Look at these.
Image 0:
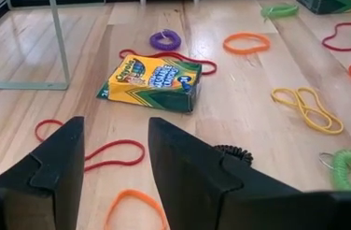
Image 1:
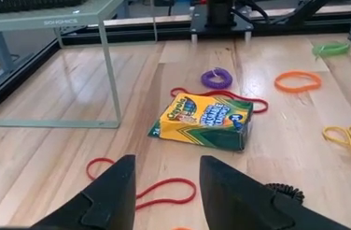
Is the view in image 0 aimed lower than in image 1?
Yes.

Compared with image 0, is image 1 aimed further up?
Yes.

